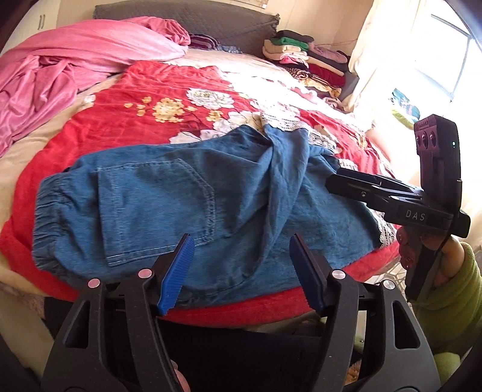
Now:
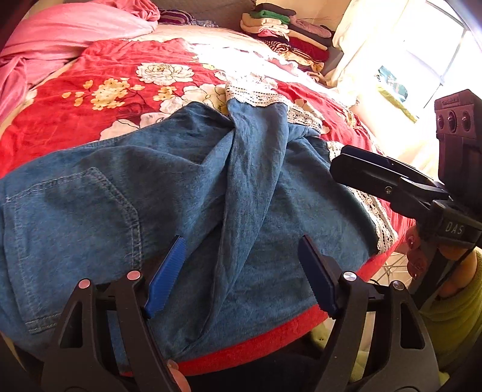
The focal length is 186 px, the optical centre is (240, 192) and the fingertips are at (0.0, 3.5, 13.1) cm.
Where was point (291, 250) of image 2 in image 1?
[312, 229]
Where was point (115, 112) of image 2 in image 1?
[177, 126]
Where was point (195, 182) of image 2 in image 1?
[254, 173]
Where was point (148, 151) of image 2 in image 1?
[221, 153]
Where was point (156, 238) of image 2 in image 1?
[225, 208]
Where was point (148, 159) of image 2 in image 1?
[222, 158]
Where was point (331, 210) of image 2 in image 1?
[340, 207]
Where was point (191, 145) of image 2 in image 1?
[243, 155]
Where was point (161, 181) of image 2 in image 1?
[232, 171]
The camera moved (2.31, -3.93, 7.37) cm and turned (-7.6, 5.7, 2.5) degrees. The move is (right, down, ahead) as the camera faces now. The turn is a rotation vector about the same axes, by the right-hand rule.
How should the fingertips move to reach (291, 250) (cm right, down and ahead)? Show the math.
Same point in image 1: (312, 229)
Lens distortion: small
With the camera's turn undone = (312, 229) rotated by (7.6, -5.7, -2.5) degrees = (291, 200)
Parallax in y = 200 - 250 = -50 px
Pixels from centre = 200 - 192 = 8 px
Depth = (focal length * move down - pixels from centre * move ahead) / parallax = (186 * (-3.93) - 8 * 7.37) / (-50) = (-730.98 - 58.96) / (-50) = -789.94 / (-50) = 15.8 cm
Right of the camera ≈ 4.6 cm
Down from the camera ≈ 5.3 cm
From the fingertips = (right, down, depth) - fingertips = (4.6, 5.3, 15.8) - (0.0, 3.5, 13.1) = (4.6, 1.8, 2.7) cm
Would closing now pinch that exact spot? no
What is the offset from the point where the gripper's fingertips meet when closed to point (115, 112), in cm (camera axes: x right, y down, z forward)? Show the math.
Same point in image 1: (177, 126)
Lens distortion: too large to triangulate
Depth ≈ 18.3 cm
Right of the camera ≈ -16.1 cm
Down from the camera ≈ -10.2 cm
From the fingertips = (right, down, depth) - fingertips = (-16.1, -10.2, 18.3) - (0.0, 3.5, 13.1) = (-16.1, -13.7, 5.2) cm
Would closing now pinch that exact spot? no
